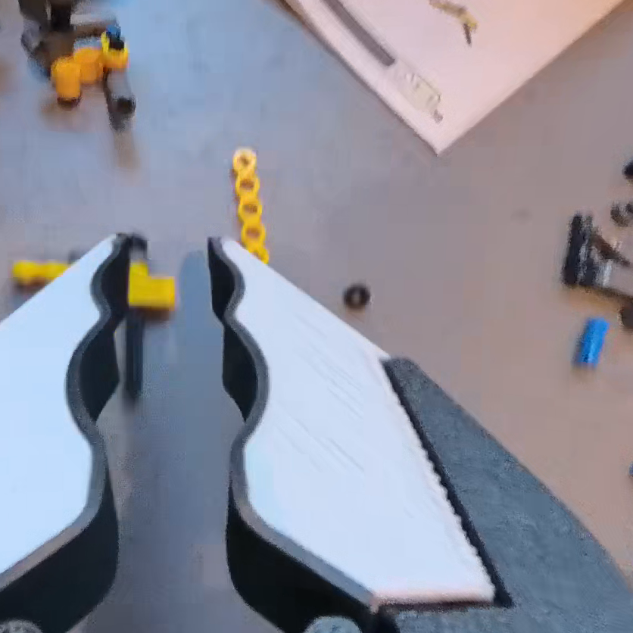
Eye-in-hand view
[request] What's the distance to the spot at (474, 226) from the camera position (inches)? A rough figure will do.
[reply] 8 in.
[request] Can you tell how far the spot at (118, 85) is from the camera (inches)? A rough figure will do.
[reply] 7 in, roughly.
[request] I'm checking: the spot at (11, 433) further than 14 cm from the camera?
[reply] no
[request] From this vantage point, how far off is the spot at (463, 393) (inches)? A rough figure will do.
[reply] The depth is 8 in.
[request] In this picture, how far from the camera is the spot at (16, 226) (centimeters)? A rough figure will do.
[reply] Depth: 17 cm.
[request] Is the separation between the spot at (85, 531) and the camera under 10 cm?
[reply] yes
